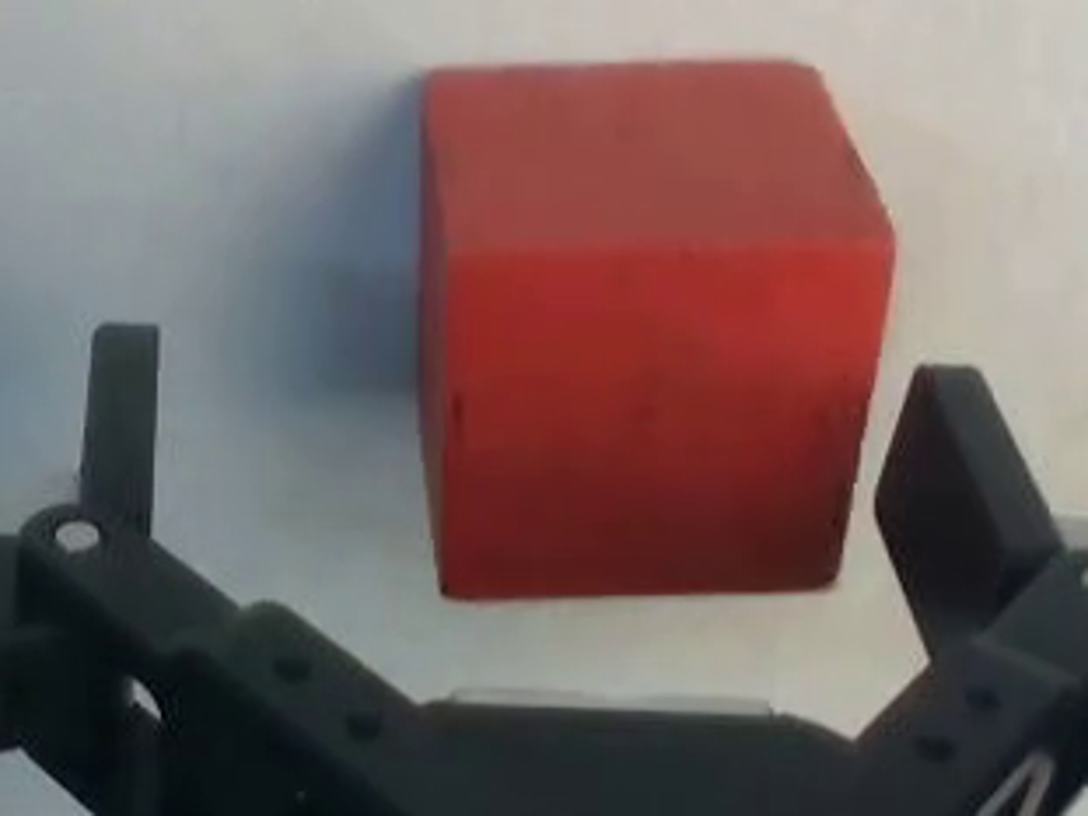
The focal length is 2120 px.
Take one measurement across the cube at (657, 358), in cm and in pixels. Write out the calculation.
True size ≈ 6.7 cm
Endpoints: (657, 64), (657, 593)
Size in pixels = 593 - 64 = 529 px
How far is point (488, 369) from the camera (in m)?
0.240
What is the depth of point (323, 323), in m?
0.295
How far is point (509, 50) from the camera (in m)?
0.271
